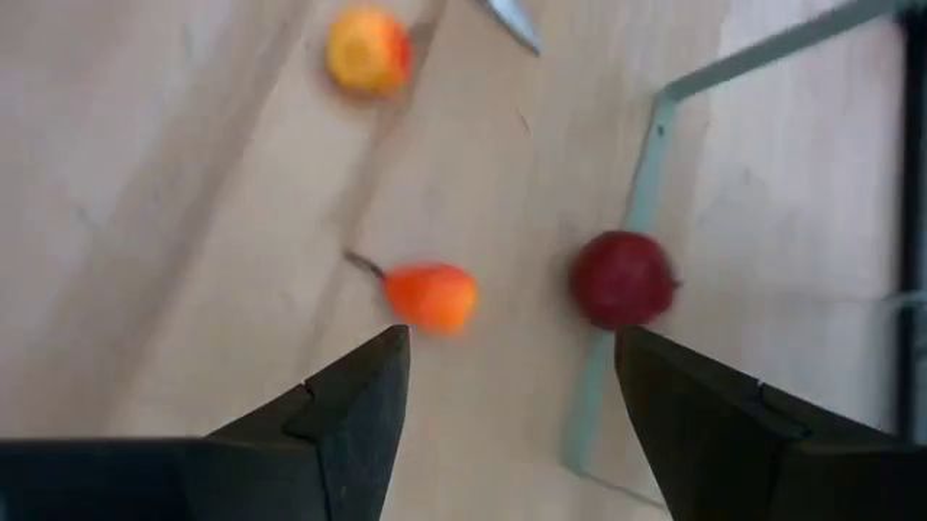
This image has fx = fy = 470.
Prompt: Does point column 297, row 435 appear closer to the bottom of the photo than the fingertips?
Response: Yes.

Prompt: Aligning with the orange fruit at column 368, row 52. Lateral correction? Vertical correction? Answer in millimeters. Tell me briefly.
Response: Slide 45 millimeters to the left and 67 millimeters up.

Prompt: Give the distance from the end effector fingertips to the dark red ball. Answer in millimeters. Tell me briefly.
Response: 109 millimeters from the fingertips.

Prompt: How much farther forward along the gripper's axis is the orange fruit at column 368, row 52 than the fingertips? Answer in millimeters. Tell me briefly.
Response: 84 millimeters along the approach axis.

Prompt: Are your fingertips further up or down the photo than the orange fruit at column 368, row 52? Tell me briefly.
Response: In the photo, the fingertips appear further down.

